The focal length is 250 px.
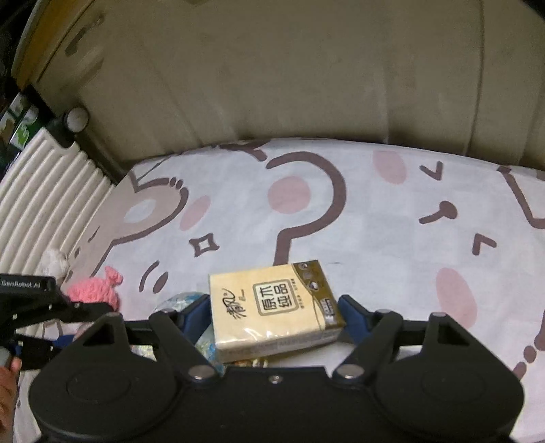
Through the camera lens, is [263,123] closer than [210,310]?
No

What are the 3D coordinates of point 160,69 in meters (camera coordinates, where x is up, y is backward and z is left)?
(0.204, -0.237, 0.143)

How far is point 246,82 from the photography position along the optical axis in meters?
0.232

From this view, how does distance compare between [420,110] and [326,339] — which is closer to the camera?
[326,339]

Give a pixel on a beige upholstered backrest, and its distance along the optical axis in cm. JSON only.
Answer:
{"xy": [272, 75], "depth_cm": 21.5}

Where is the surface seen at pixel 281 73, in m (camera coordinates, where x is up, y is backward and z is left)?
(0.159, -0.211, -0.004)

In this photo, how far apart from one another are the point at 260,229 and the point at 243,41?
184 mm

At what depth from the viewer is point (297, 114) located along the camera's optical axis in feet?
0.820

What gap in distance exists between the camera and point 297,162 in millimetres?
254

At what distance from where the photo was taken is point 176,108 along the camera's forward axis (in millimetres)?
291

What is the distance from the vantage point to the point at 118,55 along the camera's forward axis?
0.219 metres

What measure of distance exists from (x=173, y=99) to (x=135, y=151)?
0.182m

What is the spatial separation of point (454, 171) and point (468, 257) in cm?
8.8

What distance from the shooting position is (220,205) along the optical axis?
0.842 ft

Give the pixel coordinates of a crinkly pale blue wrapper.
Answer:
(207, 340)

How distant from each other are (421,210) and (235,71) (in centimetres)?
22.5

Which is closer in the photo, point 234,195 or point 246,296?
point 246,296

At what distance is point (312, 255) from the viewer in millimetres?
193

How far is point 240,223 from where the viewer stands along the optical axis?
0.234 m
